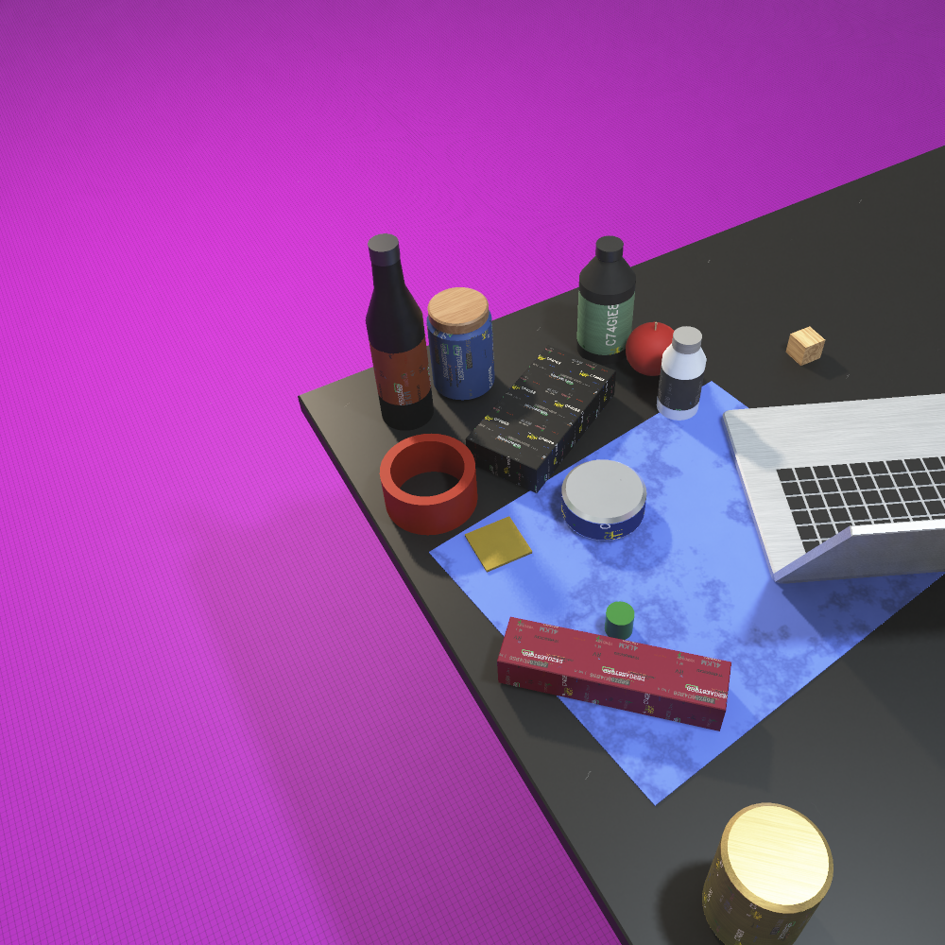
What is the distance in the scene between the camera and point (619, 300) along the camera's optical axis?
1.073 metres

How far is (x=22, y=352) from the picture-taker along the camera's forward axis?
2196 mm

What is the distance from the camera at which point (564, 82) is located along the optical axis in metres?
2.901

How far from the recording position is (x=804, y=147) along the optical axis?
2.590m

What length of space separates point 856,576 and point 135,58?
3057mm

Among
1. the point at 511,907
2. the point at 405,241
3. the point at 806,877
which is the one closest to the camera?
the point at 806,877

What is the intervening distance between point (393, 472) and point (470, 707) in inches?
26.23

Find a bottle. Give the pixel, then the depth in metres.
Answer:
(606,303), 1.075 metres

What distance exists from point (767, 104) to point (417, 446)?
2.211m

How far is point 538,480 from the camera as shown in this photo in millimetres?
1001

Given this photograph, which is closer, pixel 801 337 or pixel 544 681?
pixel 544 681

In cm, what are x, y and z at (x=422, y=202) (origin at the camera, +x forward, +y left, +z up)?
(251.3, 12.9, 70.3)

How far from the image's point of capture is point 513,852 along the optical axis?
138.9cm

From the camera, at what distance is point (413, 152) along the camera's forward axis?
8.795 feet

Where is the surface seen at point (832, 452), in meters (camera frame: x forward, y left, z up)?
(1.014, -0.378, 0.021)

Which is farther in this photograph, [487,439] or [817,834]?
[487,439]

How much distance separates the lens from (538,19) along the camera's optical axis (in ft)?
10.493

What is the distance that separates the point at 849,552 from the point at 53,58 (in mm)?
3282
